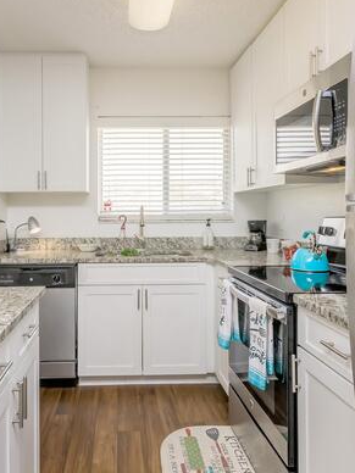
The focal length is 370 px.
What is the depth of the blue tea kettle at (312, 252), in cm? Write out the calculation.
Edges: (309, 231), (309, 272)
Physical size ≈ 20.3 cm
Size in the image = 272 - 231 = 41 px
Depth = focal length × physical size / size in the image = 370 × 20.3 / 41 = 183.2 cm
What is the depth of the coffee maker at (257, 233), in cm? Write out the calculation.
Edges: (256, 219), (256, 251)
Physical size ≈ 26.7 cm
Size in the image = 251 - 219 = 32 px
Depth = focal length × physical size / size in the image = 370 × 26.7 / 32 = 308.7 cm
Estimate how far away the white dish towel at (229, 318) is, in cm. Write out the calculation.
Edges: (228, 279), (227, 349)
Physical size ≈ 37.7 cm
Size in the image = √((228 - 227)² + (349 - 279)²) = 70 px
Depth = focal length × physical size / size in the image = 370 × 37.7 / 70 = 199.3 cm
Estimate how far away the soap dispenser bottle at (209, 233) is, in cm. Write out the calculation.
Edges: (208, 218), (208, 249)
Physical size ≈ 26.8 cm
Size in the image = 249 - 218 = 31 px
Depth = focal length × physical size / size in the image = 370 × 26.8 / 31 = 319.9 cm
